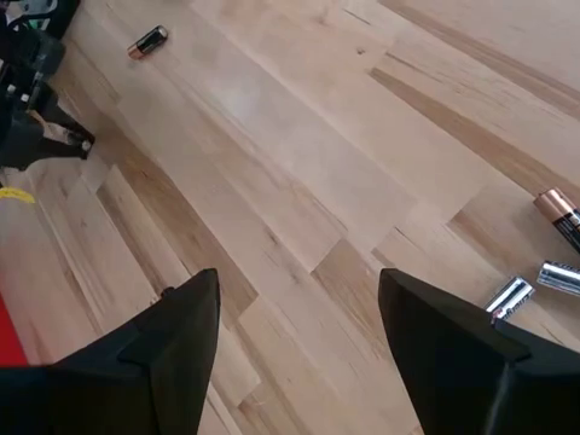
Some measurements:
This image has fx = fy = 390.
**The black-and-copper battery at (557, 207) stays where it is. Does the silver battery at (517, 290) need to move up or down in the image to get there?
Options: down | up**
up

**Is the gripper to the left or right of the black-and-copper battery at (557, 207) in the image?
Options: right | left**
left

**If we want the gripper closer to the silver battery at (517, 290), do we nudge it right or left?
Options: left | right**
right

